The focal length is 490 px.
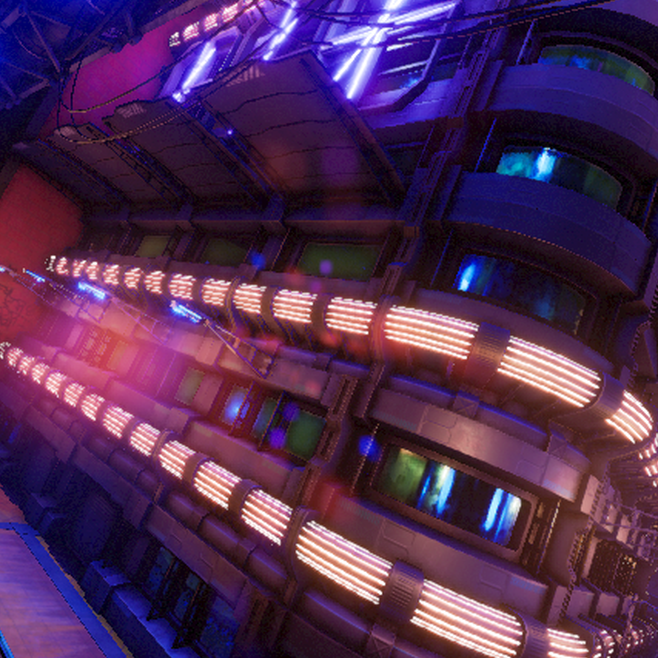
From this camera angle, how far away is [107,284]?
19.5 m

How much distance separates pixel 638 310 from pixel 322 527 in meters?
8.45

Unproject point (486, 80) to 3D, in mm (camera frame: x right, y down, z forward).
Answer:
(3733, -5939, 12191)

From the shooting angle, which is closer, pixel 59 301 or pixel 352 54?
pixel 352 54

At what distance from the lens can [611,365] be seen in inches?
421

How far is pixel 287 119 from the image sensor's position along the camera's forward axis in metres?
11.5

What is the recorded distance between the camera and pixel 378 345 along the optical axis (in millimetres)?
10505

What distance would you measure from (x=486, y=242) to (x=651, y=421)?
503 cm

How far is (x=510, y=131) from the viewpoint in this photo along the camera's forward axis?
12.1 m

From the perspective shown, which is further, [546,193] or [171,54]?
[171,54]

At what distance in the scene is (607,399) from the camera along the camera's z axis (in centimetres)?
938

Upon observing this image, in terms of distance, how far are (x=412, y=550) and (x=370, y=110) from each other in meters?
11.2

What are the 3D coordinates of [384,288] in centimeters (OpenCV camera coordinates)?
(121, -88, 1110)

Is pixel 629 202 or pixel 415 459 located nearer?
pixel 415 459

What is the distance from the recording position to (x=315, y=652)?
8.89 m

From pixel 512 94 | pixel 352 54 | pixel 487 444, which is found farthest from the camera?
pixel 352 54

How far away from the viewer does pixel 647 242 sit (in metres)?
11.3

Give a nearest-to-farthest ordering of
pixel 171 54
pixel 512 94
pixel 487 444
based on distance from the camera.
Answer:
pixel 487 444 < pixel 512 94 < pixel 171 54

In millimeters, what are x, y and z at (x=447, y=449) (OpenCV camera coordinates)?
(2276, 2343, 9644)

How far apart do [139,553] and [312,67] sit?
1256 cm

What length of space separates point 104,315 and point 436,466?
14.5 meters

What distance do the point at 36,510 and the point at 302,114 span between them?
14840 millimetres

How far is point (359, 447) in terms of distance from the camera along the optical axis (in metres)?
10.5
